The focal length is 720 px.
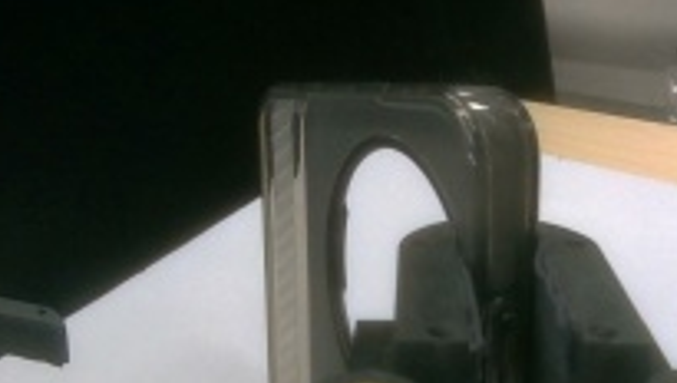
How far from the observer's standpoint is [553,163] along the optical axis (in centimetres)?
48.8

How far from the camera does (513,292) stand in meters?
0.096

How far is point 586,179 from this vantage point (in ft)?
1.496

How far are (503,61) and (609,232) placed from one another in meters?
1.166

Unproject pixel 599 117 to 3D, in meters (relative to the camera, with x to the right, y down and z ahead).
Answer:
(0.211, -0.060, 0.562)

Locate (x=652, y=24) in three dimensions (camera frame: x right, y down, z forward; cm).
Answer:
(101.0, -53.8, 223.4)

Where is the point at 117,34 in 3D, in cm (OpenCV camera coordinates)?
(-32.2, -23.0, 112.3)

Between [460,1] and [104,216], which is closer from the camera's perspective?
[104,216]

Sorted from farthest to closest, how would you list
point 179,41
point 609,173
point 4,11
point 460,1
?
point 460,1, point 179,41, point 4,11, point 609,173

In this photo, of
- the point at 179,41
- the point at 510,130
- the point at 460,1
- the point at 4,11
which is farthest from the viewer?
the point at 460,1

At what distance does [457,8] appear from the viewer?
1.502m

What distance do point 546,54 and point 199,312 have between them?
46.67 inches

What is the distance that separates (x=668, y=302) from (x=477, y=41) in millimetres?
1246

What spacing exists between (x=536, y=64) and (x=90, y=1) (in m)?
0.858

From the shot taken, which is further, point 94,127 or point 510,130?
point 94,127

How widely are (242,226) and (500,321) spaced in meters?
0.462

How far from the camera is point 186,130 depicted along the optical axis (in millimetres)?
1208

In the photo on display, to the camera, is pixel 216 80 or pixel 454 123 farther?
pixel 216 80

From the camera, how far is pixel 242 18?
127.1 centimetres

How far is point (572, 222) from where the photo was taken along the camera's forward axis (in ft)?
1.380

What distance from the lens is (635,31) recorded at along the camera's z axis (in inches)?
88.47

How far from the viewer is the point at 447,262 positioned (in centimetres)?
9.5

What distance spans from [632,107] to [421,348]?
1.925 meters
